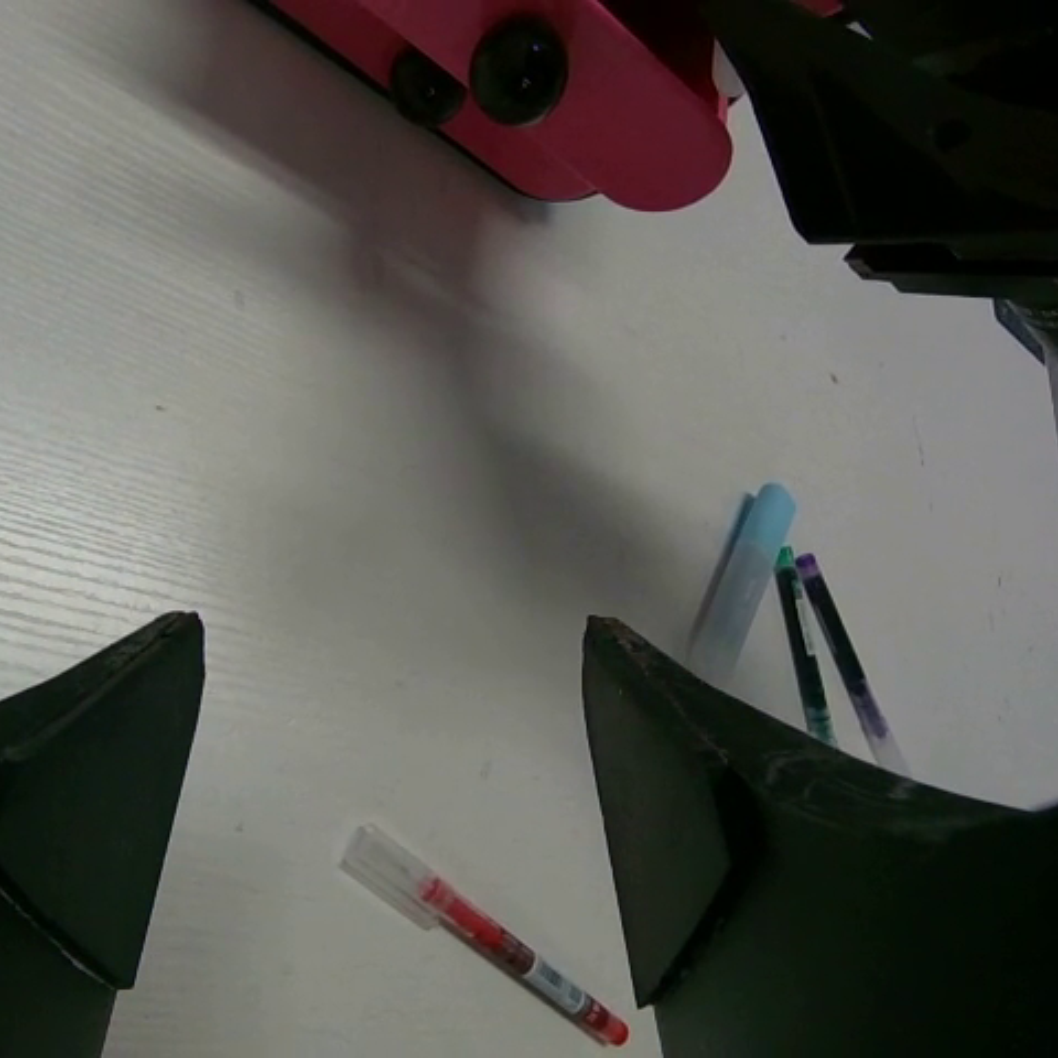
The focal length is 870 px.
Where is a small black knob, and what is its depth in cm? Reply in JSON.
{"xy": [521, 60], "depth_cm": 25.8}
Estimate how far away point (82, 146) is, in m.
0.278
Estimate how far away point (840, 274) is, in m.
0.581
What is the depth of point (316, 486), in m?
0.304
